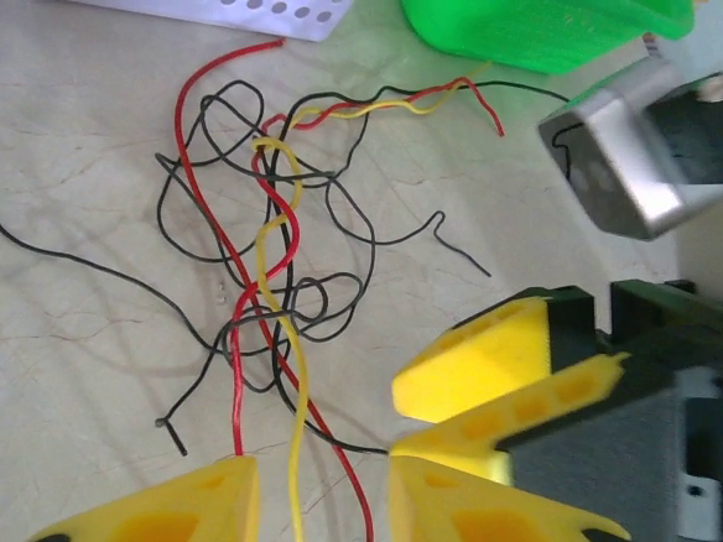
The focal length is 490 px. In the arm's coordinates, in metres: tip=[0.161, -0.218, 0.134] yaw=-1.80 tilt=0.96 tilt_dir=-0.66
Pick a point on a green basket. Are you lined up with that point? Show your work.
Green basket: pixel (545, 36)
Going straight down, the gripper lands at: (165, 489)
Offset right in the picture ≈ 0.216 m
Offset up in the picture ≈ 0.301 m
Picture right, in the arm's axes = (cos(yaw), sin(yaw)) = (cos(-1.80), sin(-1.80)) = (-0.227, -0.974)
Picture up, in the arm's axes = (-sin(yaw), cos(yaw)) = (0.974, -0.227)
Move = offset right * picture right + offset up * picture up = 0.216 * (-0.227, -0.974) + 0.301 * (0.974, -0.227) = (0.244, -0.279) m
New position = tip + move = (0.161, -0.218) + (0.244, -0.279) = (0.405, -0.497) m
Length of the move = sqrt(0.244^2 + (-0.279)^2) = 0.371 m
Lined up (within 0.02 m)? 0.371 >= 0.02, so no
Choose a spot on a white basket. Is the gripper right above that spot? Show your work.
White basket: pixel (303, 19)
Going straight down, the gripper lands at: (165, 489)
Offset right in the picture ≈ 0.042 m
Offset up in the picture ≈ 0.251 m
Picture right, in the arm's axes = (cos(yaw), sin(yaw)) = (cos(-1.80), sin(-1.80)) = (-0.227, -0.974)
Picture up, in the arm's axes = (-sin(yaw), cos(yaw)) = (0.974, -0.227)
Move = offset right * picture right + offset up * picture up = 0.042 * (-0.227, -0.974) + 0.251 * (0.974, -0.227) = (0.235, -0.098) m
New position = tip + move = (0.161, -0.218) + (0.235, -0.098) = (0.396, -0.316) m
Length of the move = sqrt(0.235^2 + (-0.098)^2) = 0.255 m
Lined up (within 0.02 m)? 0.255 >= 0.02, so no
